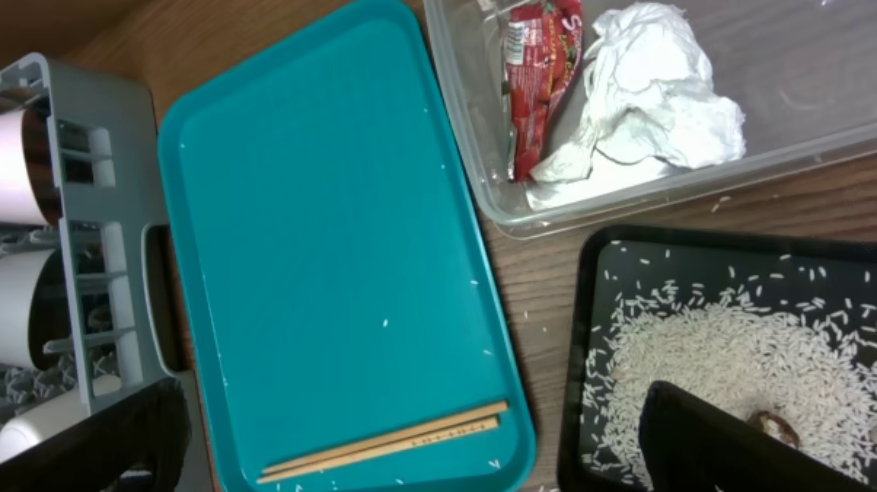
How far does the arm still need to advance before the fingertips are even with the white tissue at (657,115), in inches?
It's 9.0 in.
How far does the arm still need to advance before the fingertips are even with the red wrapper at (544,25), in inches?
It's 11.4 in.
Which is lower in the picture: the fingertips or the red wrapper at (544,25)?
The fingertips are lower in the picture.
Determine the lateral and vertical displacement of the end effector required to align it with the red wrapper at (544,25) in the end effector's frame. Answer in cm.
Go 9.0 cm right and 6.6 cm up.
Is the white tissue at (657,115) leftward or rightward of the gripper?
The white tissue at (657,115)? right.
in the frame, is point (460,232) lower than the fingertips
No.
